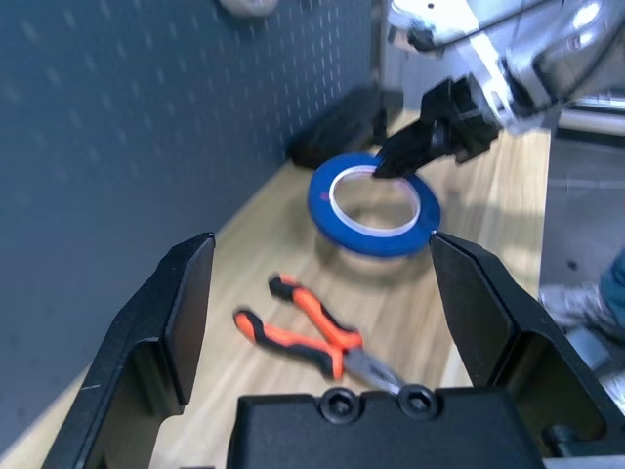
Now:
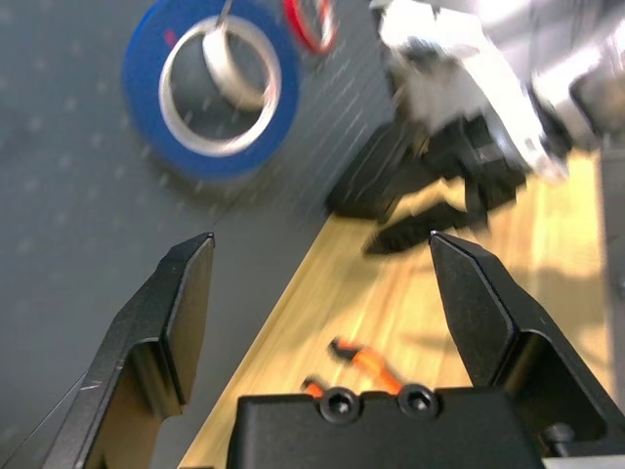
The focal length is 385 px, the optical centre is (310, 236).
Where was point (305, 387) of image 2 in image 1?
[234, 316]
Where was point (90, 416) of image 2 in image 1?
on the gripper
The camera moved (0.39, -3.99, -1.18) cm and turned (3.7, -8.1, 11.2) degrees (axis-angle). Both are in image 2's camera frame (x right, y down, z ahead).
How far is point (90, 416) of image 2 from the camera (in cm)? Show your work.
In image 1: it moves with the camera, so can't triangulate
Depth ≈ 6.1 cm
